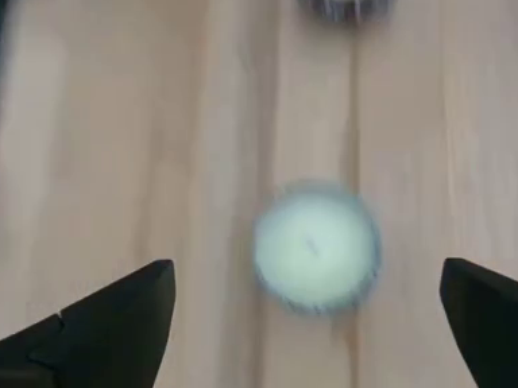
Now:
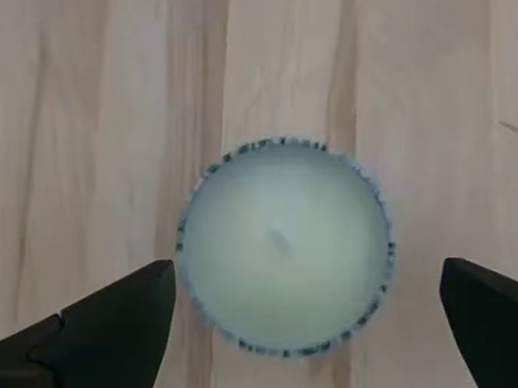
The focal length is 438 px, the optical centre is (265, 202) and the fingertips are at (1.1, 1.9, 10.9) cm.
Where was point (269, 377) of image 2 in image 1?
[305, 338]
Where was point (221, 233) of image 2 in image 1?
[277, 239]
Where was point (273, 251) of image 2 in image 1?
[308, 249]
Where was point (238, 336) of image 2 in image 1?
[286, 298]
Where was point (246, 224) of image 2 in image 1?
[292, 234]
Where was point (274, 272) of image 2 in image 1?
[309, 262]
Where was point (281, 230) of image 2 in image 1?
[313, 238]
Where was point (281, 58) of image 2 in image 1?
[311, 136]
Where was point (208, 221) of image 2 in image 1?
[269, 232]
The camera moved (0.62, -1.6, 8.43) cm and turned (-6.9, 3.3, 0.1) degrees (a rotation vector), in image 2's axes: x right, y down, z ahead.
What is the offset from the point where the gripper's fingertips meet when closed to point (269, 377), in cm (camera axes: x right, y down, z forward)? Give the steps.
In image 1: (305, 338)
Lens distortion: small
Without the rotation = (305, 338) rotated by (6.9, -3.3, -0.1) degrees = (279, 282)
Shift in y = 282 − 377 = -95 px
Pixels from centre = 282 − 202 = 80 px
Depth = (focal length × move down − pixels from centre × move ahead) ÷ shift = (438 × (-1.6) − 80 × 8.43) ÷ (-95) = (-700.8 − 674.4) ÷ (-95) = -1375.2 ÷ (-95) = 14.5 cm
Right of the camera = (x − centre x) × depth ÷ focal length = (269 − 265) × 14.5 ÷ 438 = 0.1 cm
Down from the camera = (y − centre y) × depth ÷ focal length = (377 − 202) × 14.5 ÷ 438 = 5.8 cm
From the fingertips = (right, down, depth) − fingertips = (0.1, 5.8, 14.5) − (1.1, 1.9, 10.9) = (-1.0, 3.9, 3.6) cm
If I closed now, would that point be between the fingertips? no
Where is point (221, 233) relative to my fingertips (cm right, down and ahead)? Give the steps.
In image 1: (277, 239)
Lens distortion: small
Without the rotation = (277, 239) rotated by (6.9, -3.3, -0.1) degrees = (252, 186)
Shift in y = 186 − 233 = -47 px
Pixels from centre = 186 − 202 = -16 px
Depth = (focal length × move down − pixels from centre × move ahead) ÷ shift = (438 × (-1.6) − (-16) × 8.43) ÷ (-47) = (-700.8 − (-134.88)) ÷ (-47) = -565.92 ÷ (-47) = 12.0 cm
Right of the camera = (x − centre x) × depth ÷ focal length = (221 − 265) × 12.0 ÷ 438 = -1.2 cm
Down from the camera = (y − centre y) × depth ÷ focal length = (233 − 202) × 12.0 ÷ 438 = 0.8 cm
From the fingertips = (right, down, depth) − fingertips = (-1.2, 0.8, 12.0) − (1.1, 1.9, 10.9) = (-2.3, -1.1, 1.1) cm
If I closed now, would that point be between the fingertips? maybe
